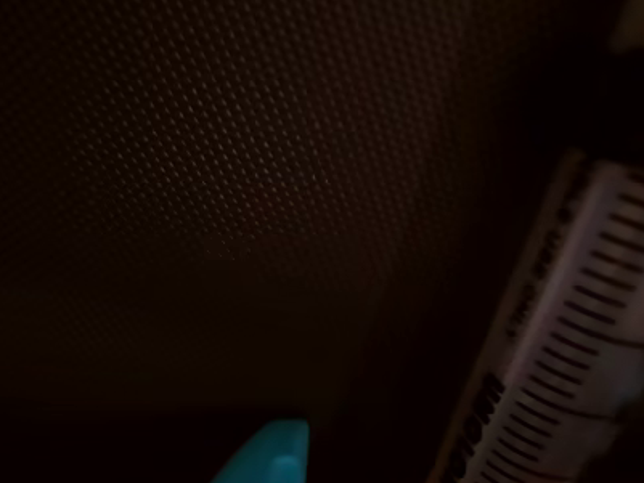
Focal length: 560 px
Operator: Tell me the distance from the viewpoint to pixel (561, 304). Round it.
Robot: around 9 centimeters
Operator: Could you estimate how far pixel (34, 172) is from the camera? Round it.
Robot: around 10 centimeters
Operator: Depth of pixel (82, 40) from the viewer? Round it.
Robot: around 9 centimeters
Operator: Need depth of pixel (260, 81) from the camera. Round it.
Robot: around 10 centimeters
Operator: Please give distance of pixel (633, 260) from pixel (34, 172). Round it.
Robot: around 10 centimeters
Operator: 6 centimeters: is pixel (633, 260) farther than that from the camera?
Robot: yes
